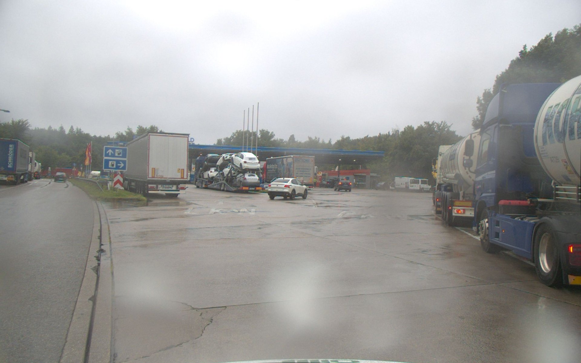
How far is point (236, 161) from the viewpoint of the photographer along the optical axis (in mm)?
46242

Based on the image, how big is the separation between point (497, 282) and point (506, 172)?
3.54 meters

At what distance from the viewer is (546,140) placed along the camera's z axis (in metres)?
8.20

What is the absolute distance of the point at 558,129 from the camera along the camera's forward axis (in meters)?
7.80

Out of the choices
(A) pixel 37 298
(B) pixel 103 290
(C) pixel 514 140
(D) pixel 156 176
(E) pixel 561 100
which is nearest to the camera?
(A) pixel 37 298

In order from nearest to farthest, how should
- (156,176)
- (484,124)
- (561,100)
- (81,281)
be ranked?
(81,281), (561,100), (484,124), (156,176)

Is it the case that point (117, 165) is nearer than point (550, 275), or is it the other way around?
point (550, 275)

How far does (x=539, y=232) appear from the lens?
731 centimetres

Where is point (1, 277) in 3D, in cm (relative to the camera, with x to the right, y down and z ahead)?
(-415, 133, 689)

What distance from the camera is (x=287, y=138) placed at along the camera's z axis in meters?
55.0

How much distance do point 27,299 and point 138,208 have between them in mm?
25422

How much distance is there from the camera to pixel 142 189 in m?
30.0

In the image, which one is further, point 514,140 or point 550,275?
point 514,140

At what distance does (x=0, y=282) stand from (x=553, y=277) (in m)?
7.79

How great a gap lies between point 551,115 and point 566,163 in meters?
0.88

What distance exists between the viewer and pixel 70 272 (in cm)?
747

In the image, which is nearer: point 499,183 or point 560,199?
point 560,199

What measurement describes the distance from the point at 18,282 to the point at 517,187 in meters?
9.34

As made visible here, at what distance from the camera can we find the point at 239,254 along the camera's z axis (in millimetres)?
9451

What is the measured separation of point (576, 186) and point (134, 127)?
2990 centimetres

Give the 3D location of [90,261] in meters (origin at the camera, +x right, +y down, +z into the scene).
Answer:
(-3.52, 1.37, 8.42)

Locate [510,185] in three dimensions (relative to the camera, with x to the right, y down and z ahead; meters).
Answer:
(4.54, 0.13, 10.33)

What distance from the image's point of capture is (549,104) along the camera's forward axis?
8419mm
